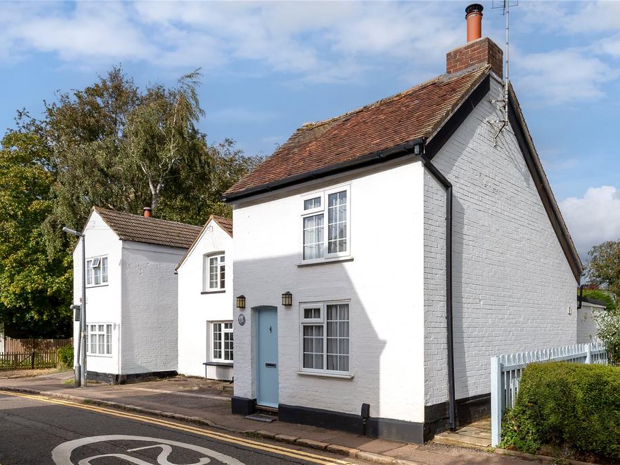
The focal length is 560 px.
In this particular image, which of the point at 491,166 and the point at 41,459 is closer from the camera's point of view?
the point at 41,459

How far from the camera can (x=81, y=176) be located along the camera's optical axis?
110ft

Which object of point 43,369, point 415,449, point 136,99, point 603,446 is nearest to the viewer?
point 603,446

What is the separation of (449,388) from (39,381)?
20471 mm

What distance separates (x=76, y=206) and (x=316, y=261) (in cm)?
2540

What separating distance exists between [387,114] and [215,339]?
13138mm

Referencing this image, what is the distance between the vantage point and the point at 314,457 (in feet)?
31.9

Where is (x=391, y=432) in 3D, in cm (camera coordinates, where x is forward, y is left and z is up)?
(1052, -152, -375)

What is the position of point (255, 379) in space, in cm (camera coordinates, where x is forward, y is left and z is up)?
(1397, 135, -363)

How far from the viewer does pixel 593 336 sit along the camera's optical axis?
55.5 ft

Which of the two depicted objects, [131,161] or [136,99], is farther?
[136,99]

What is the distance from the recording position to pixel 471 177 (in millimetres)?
12123

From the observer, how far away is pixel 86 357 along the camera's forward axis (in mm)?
25142

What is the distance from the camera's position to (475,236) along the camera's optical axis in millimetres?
12082

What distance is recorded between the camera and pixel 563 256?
15.8 metres

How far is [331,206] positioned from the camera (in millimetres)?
12523

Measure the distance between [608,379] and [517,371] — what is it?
7.99 feet

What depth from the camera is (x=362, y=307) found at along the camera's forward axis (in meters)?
11.5

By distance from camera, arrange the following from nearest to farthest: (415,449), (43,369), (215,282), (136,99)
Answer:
1. (415,449)
2. (215,282)
3. (43,369)
4. (136,99)

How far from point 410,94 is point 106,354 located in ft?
56.4

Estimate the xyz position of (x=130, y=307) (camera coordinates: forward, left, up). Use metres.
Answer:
(23.66, 7.46, -3.14)

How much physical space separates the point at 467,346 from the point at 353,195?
3.92 m

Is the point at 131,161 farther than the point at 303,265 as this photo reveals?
Yes
